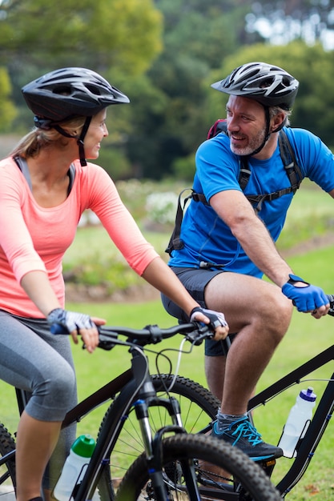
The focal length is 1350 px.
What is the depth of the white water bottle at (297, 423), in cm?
588.6
